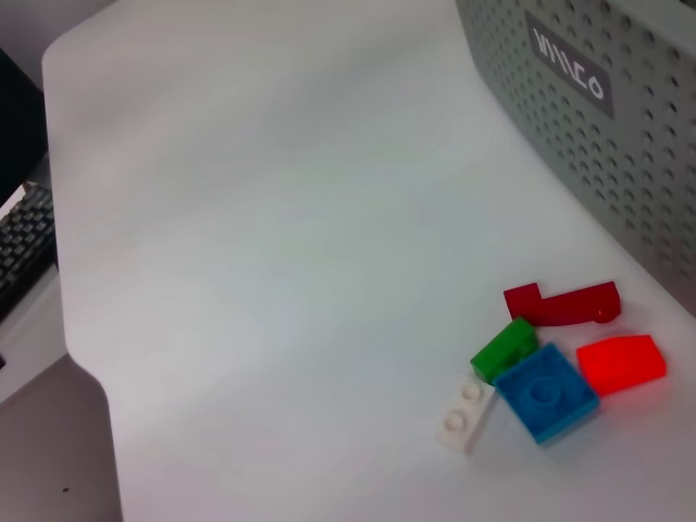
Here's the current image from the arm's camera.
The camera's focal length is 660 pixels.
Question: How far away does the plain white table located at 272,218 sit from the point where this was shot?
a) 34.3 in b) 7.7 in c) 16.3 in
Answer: c) 16.3 in

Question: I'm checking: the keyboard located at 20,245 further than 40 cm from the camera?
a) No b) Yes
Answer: b) Yes

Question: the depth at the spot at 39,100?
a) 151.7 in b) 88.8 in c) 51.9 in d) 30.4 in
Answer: d) 30.4 in

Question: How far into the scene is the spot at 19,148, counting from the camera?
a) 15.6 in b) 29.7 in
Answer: b) 29.7 in

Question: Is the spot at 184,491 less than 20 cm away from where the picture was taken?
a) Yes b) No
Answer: b) No

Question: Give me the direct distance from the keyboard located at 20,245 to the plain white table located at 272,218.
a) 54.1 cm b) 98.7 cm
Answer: a) 54.1 cm

